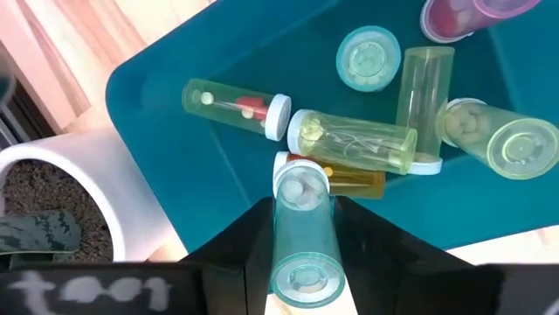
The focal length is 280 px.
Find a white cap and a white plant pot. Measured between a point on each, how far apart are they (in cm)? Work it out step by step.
White cap: at (278, 115), depth ~ 15.3 cm
White plant pot: at (90, 154), depth ~ 14.8 cm
Gap across the image ~ 10.1 cm
Depth gap = 15.3 - 14.8 = 0.5 cm
Distance = sqrt(gap across the image**2 + depth gap**2) = sqrt(10.1**2 + 0.5**2) = 10.1 cm
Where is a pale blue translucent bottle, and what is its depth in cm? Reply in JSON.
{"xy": [307, 271], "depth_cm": 8.1}
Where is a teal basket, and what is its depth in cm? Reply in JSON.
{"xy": [257, 45], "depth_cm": 16.4}
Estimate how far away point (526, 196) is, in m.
0.108
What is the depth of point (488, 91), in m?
0.145
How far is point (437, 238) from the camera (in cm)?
11.8
